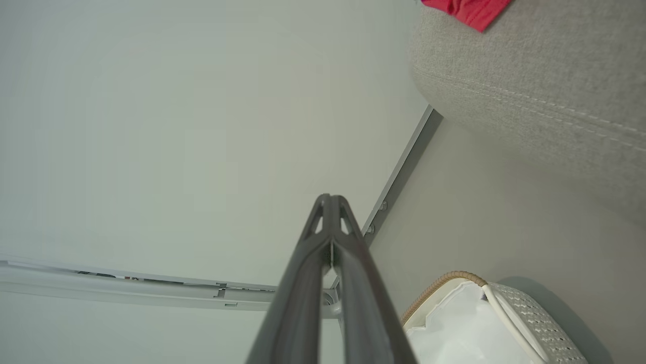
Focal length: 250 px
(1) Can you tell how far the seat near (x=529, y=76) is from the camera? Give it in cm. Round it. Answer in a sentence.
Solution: Along the camera's viewing axis, the seat near (x=529, y=76) is 16 centimetres out.
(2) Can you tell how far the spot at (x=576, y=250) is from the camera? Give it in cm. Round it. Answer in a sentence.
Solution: Along the camera's viewing axis, the spot at (x=576, y=250) is 36 centimetres out.
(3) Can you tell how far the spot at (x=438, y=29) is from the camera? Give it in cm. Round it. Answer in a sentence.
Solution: Along the camera's viewing axis, the spot at (x=438, y=29) is 26 centimetres out.
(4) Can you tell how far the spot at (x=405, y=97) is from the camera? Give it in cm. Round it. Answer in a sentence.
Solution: Along the camera's viewing axis, the spot at (x=405, y=97) is 63 centimetres out.
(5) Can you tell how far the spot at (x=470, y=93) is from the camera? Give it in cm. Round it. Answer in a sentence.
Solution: Along the camera's viewing axis, the spot at (x=470, y=93) is 23 centimetres out.
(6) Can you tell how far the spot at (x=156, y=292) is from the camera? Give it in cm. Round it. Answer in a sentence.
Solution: Along the camera's viewing axis, the spot at (x=156, y=292) is 71 centimetres out.
